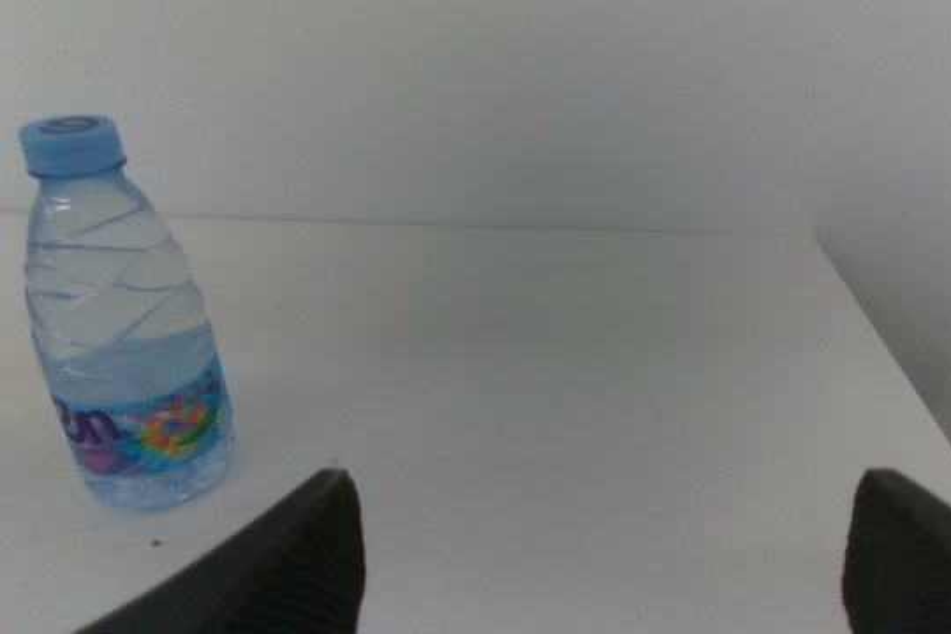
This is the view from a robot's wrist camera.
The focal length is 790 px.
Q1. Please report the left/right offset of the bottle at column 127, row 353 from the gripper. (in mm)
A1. Compared with the fingertips, the bottle at column 127, row 353 sits off to the side by 176mm to the left.

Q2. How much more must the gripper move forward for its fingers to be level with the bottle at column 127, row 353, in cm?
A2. Along the gripper's pointing direction, the bottle at column 127, row 353 lies ahead of the fingertips by 18.5cm.

